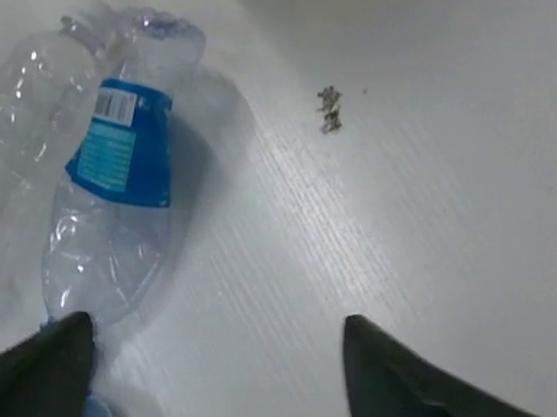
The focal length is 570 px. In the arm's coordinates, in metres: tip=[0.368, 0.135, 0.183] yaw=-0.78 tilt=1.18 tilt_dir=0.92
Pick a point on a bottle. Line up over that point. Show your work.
Bottle: at (111, 207)
Spot straight below the gripper: (315, 374)
Offset right in the picture ≈ -0.104 m
Offset up in the picture ≈ 0.090 m
Picture right, in the arm's axes = (cos(yaw), sin(yaw)) = (cos(-0.78), sin(-0.78)) = (0.711, -0.703)
Picture up, in the arm's axes = (-sin(yaw), cos(yaw)) = (0.703, 0.711)
Move = offset right × picture right + offset up × picture up = -0.104 × (0.711, -0.703) + 0.090 × (0.703, 0.711) = (-0.011, 0.137) m
Target = tip + move = (0.368, 0.135) + (-0.011, 0.137) = (0.357, 0.272) m
Distance to move = √((-0.011)² + 0.137²) = 0.137 m
Lined up before moving (within 0.02 m)? 0.137 ≥ 0.02, so no
